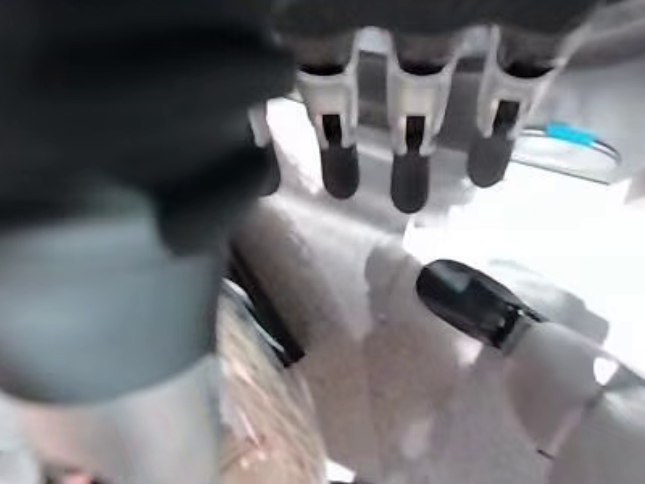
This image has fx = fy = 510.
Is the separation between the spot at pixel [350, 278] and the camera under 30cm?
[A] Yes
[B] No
B
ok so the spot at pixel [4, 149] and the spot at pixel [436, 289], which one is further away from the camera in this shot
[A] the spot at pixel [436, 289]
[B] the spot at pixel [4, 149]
A
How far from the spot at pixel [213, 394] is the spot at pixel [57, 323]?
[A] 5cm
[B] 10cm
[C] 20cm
A
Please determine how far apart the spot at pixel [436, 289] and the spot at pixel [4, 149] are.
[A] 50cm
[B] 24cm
A
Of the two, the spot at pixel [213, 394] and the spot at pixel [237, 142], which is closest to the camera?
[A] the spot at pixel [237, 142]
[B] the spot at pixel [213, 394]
A
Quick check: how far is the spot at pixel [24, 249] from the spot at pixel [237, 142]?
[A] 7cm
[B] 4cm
B
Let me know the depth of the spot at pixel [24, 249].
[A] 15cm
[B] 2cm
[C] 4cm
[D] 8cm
D
